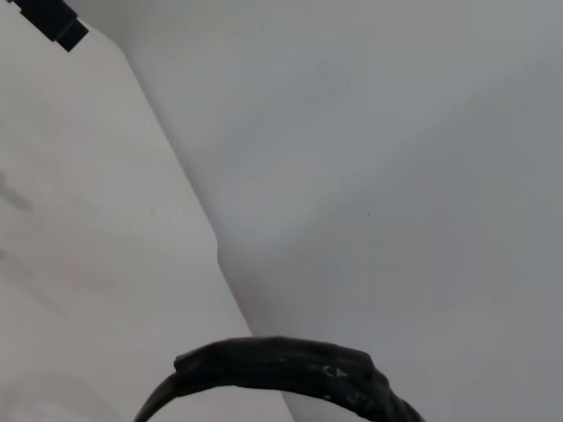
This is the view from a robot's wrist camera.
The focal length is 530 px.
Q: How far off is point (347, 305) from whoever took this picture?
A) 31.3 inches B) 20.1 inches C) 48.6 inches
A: B
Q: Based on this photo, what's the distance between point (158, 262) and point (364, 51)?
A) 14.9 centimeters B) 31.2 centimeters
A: B
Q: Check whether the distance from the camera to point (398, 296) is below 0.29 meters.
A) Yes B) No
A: B
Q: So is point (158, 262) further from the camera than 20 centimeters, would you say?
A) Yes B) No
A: A
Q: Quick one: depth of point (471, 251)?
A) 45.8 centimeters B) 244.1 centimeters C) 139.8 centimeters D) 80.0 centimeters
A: A
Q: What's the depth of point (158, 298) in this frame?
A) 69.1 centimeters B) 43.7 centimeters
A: B
